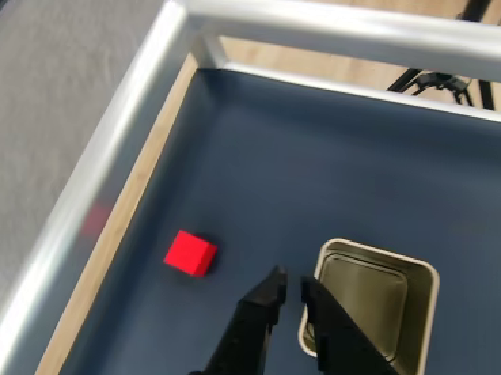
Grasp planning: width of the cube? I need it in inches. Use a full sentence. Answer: A gripper closing on the cube needs an opening of about 1.5 inches.
